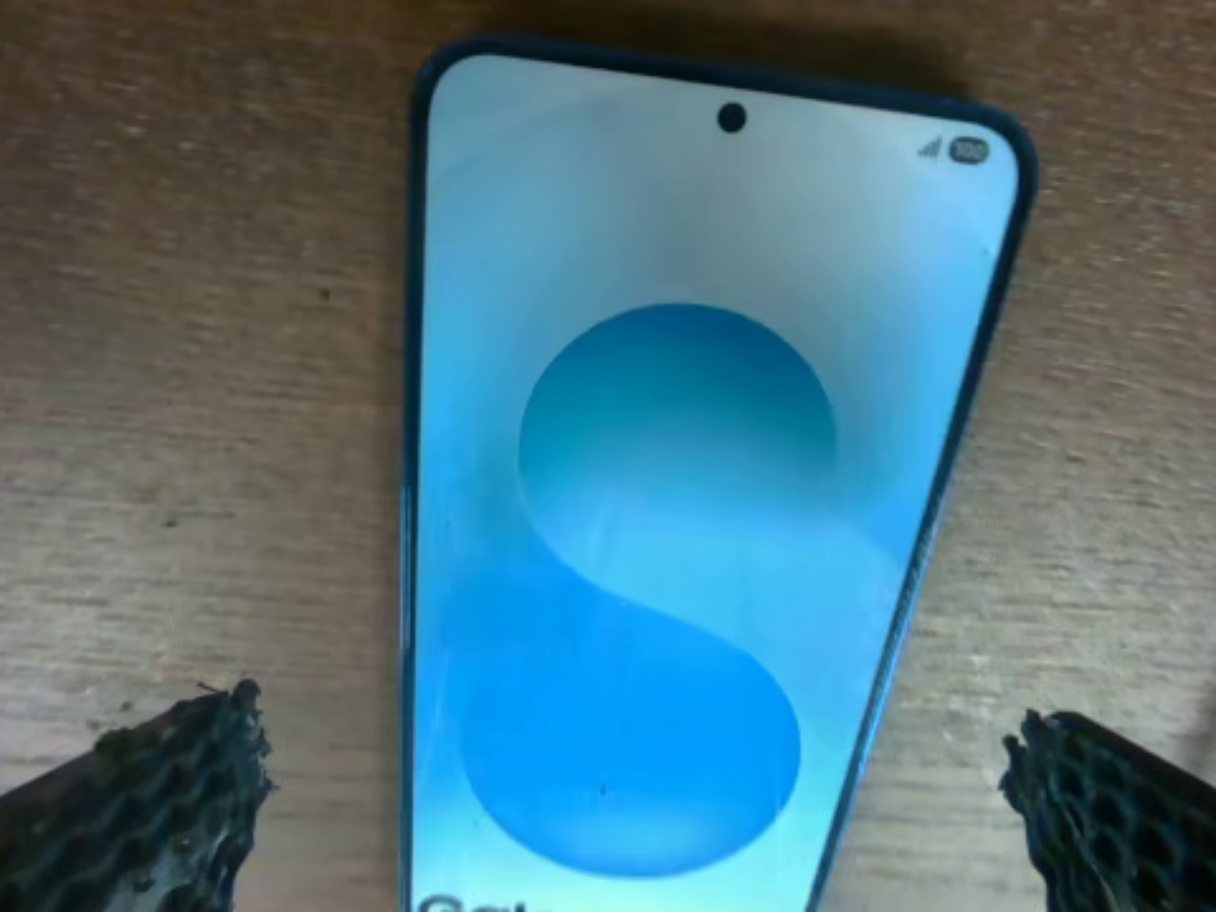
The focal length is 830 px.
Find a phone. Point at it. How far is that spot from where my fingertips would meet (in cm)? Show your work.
Where the fingertips would meet: pixel (646, 749), depth ≈ 9.5 cm
Phone: pixel (713, 239), depth ≈ 10.3 cm
Ahead = object depth − fingertip depth = 10.3 − 9.5 = 0.8 cm
Right of the fingertips ≈ 0.8 cm
Down from the fingertips ≈ -6.1 cm
Total distance = √(ahead² + right² + down²) = √(0.8² + 0.8² + (-6.1)²) = 6.2 cm
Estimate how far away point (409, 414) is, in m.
0.115
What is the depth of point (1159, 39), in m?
0.103
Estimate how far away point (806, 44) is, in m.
0.103
